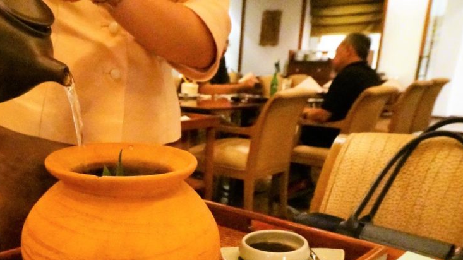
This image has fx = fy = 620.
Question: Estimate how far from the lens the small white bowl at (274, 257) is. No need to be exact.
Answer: 74 centimeters

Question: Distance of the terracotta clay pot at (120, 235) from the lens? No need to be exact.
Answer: 60 centimeters

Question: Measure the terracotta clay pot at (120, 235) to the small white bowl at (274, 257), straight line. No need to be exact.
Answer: 23 centimeters

